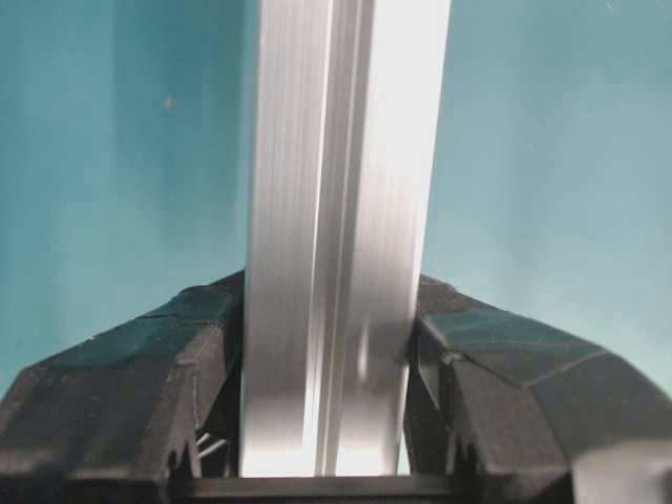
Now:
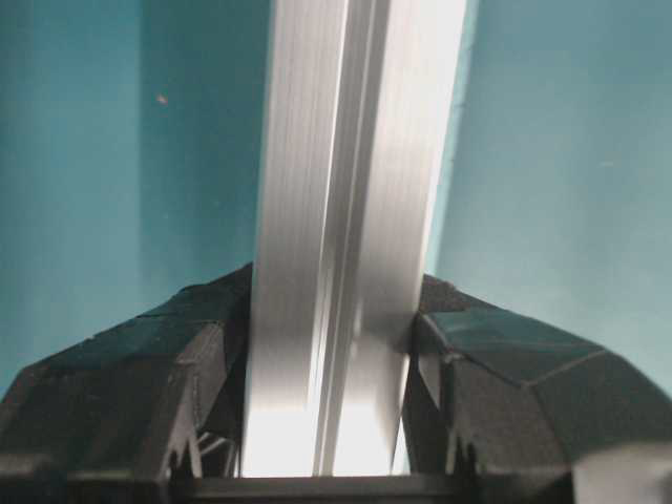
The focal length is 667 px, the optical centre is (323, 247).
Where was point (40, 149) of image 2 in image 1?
[85, 149]
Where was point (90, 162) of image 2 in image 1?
[124, 159]
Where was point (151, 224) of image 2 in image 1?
[172, 208]
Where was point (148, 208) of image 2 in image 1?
[170, 196]
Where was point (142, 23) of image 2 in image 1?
[166, 50]
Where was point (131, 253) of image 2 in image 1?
[156, 233]
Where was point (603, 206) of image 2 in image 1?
[532, 188]
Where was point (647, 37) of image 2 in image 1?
[557, 53]
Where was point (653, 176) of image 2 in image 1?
[571, 163]
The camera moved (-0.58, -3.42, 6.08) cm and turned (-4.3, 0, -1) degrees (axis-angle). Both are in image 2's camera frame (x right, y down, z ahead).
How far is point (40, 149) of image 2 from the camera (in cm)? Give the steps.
Same point in image 1: (85, 149)
Lens distortion: small
With the camera's turn undone = (85, 149) rotated by (4.3, 0, 1) degrees = (84, 93)
Parallax in y = 93 - 149 = -56 px
Pixels from centre = 93 - 247 = -154 px
Depth = (focal length × move down - pixels from centre × move ahead) / parallax = (667 × (-3.42) - (-154) × 6.08) / (-56) = (-2281.14 - (-936.32)) / (-56) = -1344.82 / (-56) = 24.0 cm
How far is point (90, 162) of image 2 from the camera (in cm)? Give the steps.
Same point in image 1: (124, 159)
Lens distortion: small
With the camera's turn undone = (124, 159) rotated by (4.3, 0, 1) degrees = (123, 104)
Parallax in y = 104 - 162 = -58 px
Pixels from centre = 104 - 247 = -143 px
Depth = (focal length × move down - pixels from centre × move ahead) / parallax = (667 × (-3.42) - (-143) × 6.08) / (-58) = (-2281.14 - (-869.44)) / (-58) = -1411.7 / (-58) = 24.3 cm
